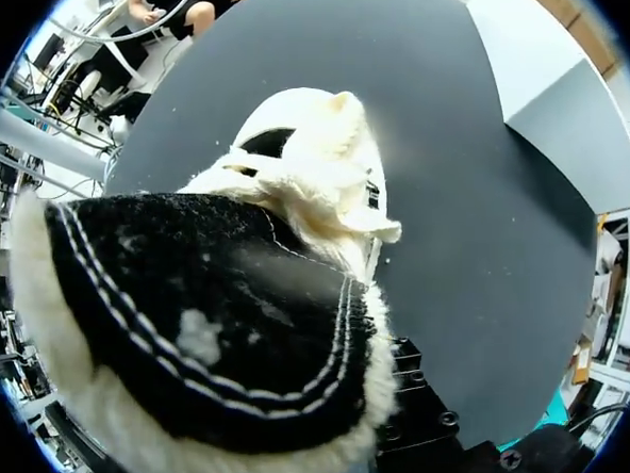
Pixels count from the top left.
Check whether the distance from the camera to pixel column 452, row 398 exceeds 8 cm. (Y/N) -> Y
